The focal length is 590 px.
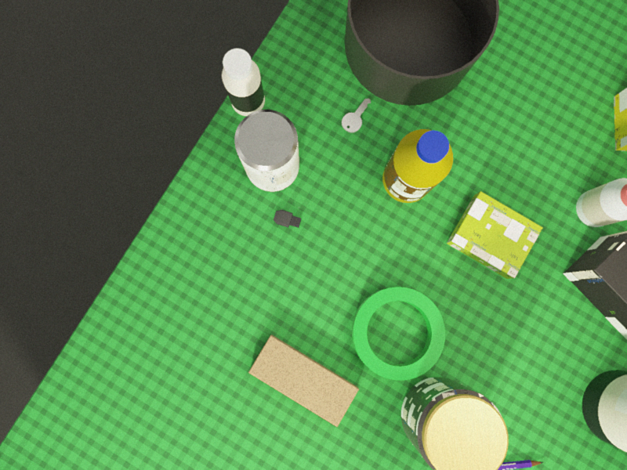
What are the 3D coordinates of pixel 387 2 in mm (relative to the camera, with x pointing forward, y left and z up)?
(755, -95, 298)

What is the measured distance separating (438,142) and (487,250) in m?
0.179

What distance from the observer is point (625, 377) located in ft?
2.165

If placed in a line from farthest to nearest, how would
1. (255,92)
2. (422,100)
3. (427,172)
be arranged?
(422,100) → (255,92) → (427,172)

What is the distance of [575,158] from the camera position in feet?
2.423

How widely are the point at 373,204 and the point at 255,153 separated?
0.186 m

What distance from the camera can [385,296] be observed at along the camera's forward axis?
0.692 metres

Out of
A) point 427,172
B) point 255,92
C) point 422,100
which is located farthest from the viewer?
point 422,100

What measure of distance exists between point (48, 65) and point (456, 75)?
1.411 m

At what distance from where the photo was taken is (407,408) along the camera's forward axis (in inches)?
26.03

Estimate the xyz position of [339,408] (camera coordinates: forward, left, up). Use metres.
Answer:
(0.678, -0.030, -0.200)

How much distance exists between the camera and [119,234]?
163.5 centimetres

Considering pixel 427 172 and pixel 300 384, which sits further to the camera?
pixel 300 384

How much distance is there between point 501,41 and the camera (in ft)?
2.478

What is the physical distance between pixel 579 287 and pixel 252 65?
0.465 metres

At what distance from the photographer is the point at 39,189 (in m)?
1.647

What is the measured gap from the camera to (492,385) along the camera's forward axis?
70.5cm

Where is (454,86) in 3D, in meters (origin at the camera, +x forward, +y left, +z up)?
(0.730, -0.175, 0.184)

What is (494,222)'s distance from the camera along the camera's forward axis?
0.699 m

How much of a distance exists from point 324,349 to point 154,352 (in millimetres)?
204

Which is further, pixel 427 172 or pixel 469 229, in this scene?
pixel 469 229

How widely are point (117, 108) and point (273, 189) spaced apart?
113.3cm
